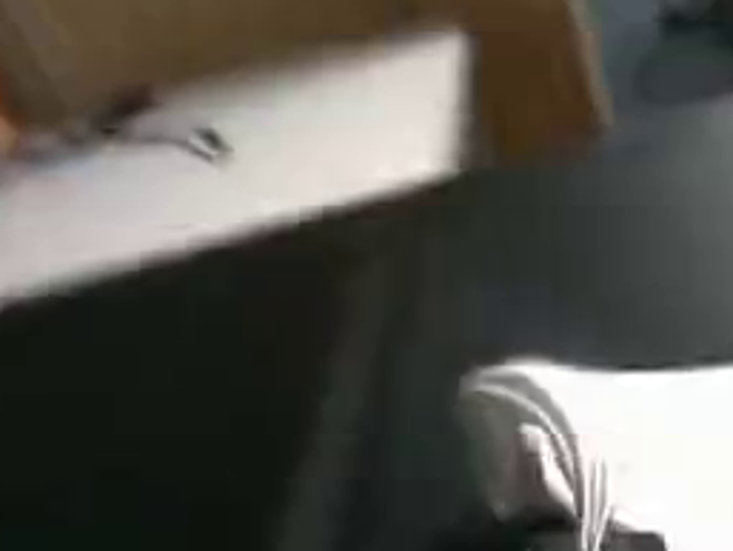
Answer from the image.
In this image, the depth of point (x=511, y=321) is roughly 42.2 centimeters.
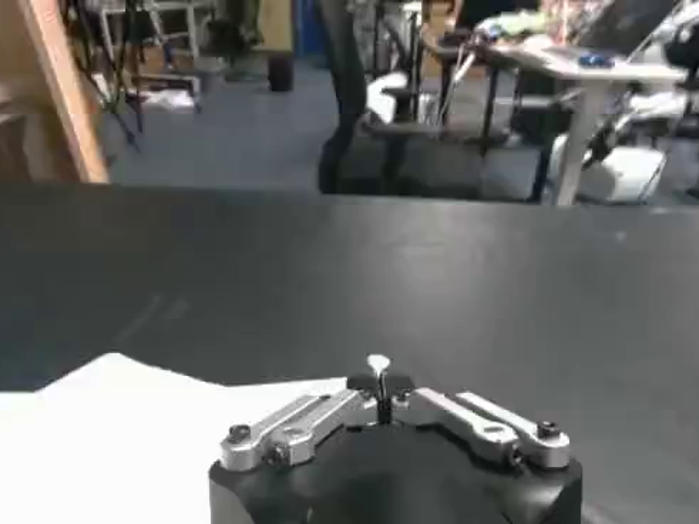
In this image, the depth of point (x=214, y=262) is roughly 36.0 centimeters.
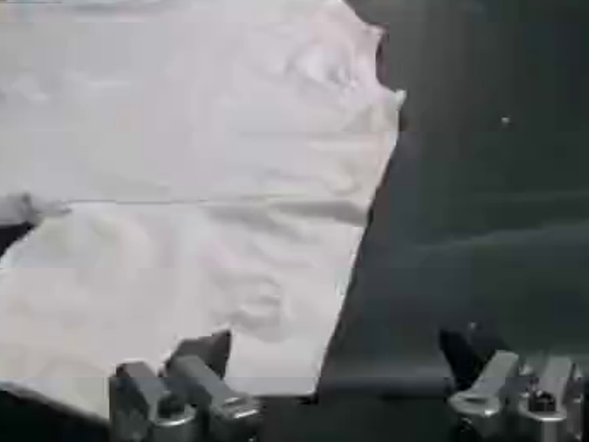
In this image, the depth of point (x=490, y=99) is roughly 43.7 centimeters.
